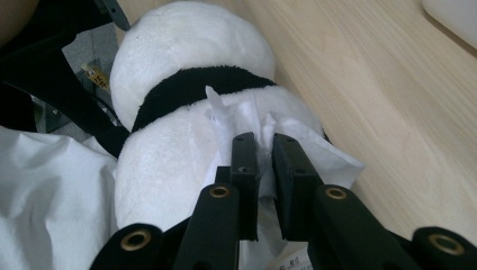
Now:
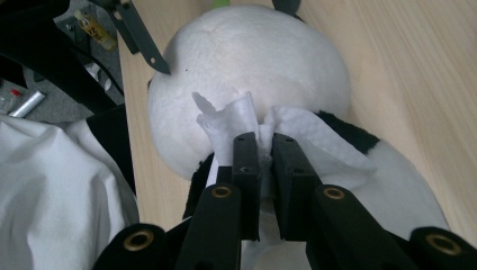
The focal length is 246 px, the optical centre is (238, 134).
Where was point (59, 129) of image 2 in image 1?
[71, 139]
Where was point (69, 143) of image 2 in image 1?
[80, 146]
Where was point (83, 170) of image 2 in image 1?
[93, 164]
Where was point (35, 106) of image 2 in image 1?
hidden
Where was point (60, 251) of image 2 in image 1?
[75, 233]
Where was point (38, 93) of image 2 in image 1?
hidden
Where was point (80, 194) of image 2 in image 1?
[91, 184]
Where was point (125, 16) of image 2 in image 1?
moved
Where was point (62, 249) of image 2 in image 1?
[77, 231]
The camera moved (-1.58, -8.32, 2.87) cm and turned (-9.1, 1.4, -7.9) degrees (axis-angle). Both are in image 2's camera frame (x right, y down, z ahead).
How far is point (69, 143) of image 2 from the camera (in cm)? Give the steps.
In image 1: (80, 146)
Lens distortion: small
With the camera's turn undone = (80, 146) rotated by (9.1, -1.4, 7.9) degrees = (72, 84)
Disparity in y = 84 - 143 = -59 px
Pixels from centre = 84 - 134 = -50 px
Depth = (focal length · move down - pixels from centre · move ahead) / disparity = (246 · (-8.32) - (-50) · 2.87) / (-59) = (-2046.72 - (-143.5)) / (-59) = -1903.22 / (-59) = 32.3 cm
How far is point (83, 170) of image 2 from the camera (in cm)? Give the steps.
In image 1: (93, 164)
Lens distortion: small
With the camera's turn undone = (93, 164) rotated by (9.1, -1.4, 7.9) degrees = (85, 104)
Disparity in y = 104 - 170 = -66 px
Pixels from centre = 104 - 134 = -30 px
Depth = (focal length · move down - pixels from centre · move ahead) / disparity = (246 · (-8.32) - (-30) · 2.87) / (-66) = (-2046.72 - (-86.1)) / (-66) = -1960.62 / (-66) = 29.7 cm
